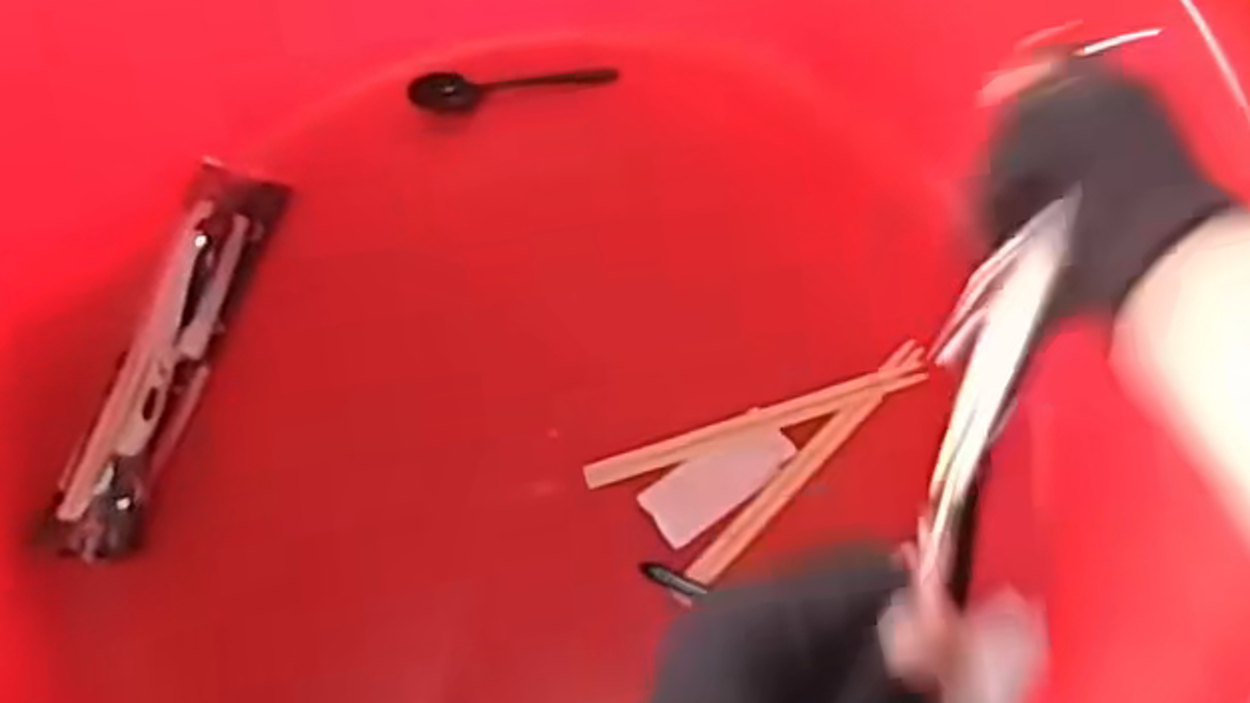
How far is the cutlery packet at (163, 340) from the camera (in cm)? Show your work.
Edges: (247, 177), (79, 561)
Physical size ≈ 23.1 cm
Size in the image = √((247 - 79)² + (561 - 177)²) = 419 px
Focal length ≈ 1260 px
Distance from the camera = focal length · physical size / size in the image = 1260 · 23.1 / 419 = 69.5 cm
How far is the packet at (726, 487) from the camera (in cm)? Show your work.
Edges: (654, 527), (784, 431)
Physical size ≈ 8.7 cm
Size in the image = √((784 - 654)² + (527 - 431)²) = 162 px
Distance from the camera = focal length · physical size / size in the image = 1260 · 8.7 / 162 = 67.7 cm
